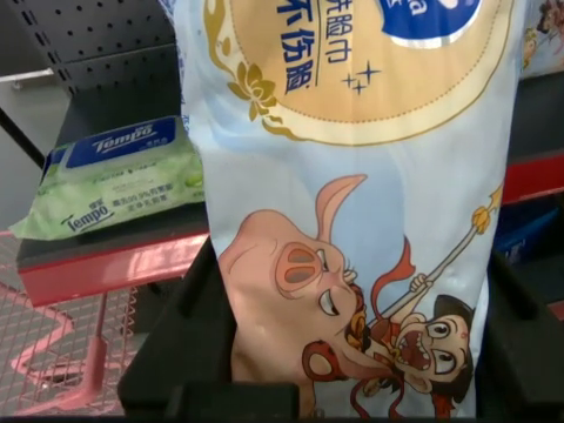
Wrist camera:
Input: need distance the point at (559, 39) to the point at (512, 210)
Answer in centimetres. Use a full sentence.
Output: A straight line from the point at (559, 39) to the point at (512, 210) would be 31.9 centimetres long.
Input: Can you tell me which is farther away, the point at (37, 32) or the point at (545, 146)? Use a full sentence.
Output: Between the point at (37, 32) and the point at (545, 146), the greater distance from the camera belongs to the point at (37, 32).
Input: Who's farther from the camera here, the point at (512, 210) or the point at (559, 39)? Use a full sentence.
Output: Checking the point at (512, 210) against the point at (559, 39), the farther from the camera turns out to be the point at (512, 210).
Input: Please tell me the depth of the point at (168, 42) as seen from the camera. Answer in centimetres. Use a full sentence.
Output: In camera coordinates, the point at (168, 42) has a depth of 51.8 centimetres.
Input: the depth at the point at (178, 263) in centimetres? Use a full sentence.
Output: The point at (178, 263) lies at roughly 35.1 centimetres from the camera.
Input: How far away does the point at (118, 202) sit from the point where this was shot in centimetres? Use a full sentence.
Output: Along the camera's viewing axis, the point at (118, 202) is 32.7 centimetres out.
